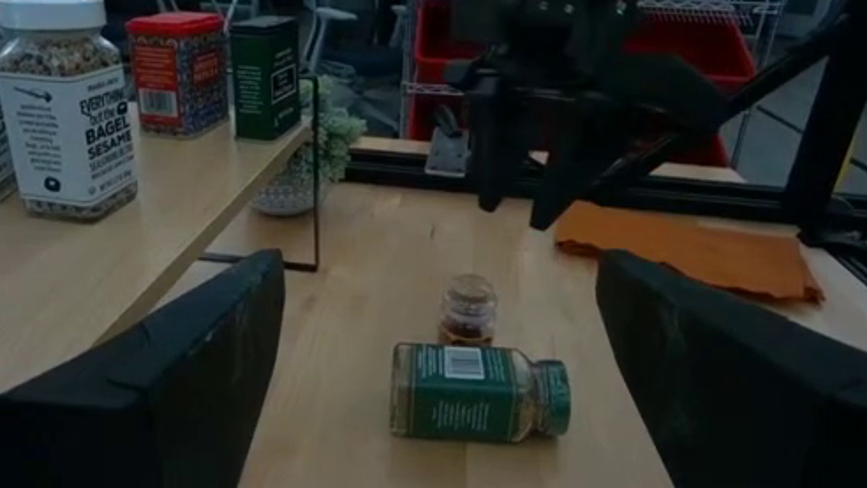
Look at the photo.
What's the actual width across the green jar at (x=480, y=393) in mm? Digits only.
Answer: 54
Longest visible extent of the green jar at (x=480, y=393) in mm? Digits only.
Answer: 106
